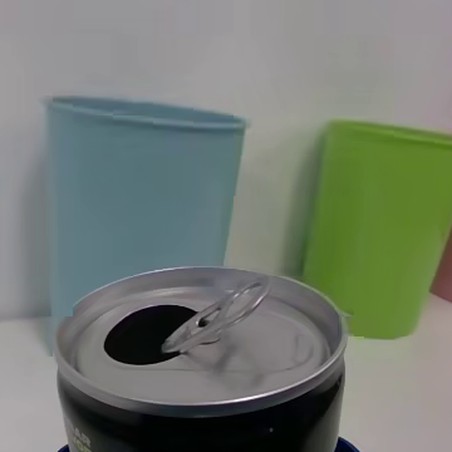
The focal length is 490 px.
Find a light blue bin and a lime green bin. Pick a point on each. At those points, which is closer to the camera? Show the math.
Light blue bin: pixel (116, 188), depth ≈ 34.4 cm
Lime green bin: pixel (382, 219), depth ≈ 51.3 cm
Depths: 34.4 < 51.3
Closer: light blue bin
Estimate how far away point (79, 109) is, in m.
0.330
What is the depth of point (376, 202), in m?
0.510
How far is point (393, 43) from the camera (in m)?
0.583
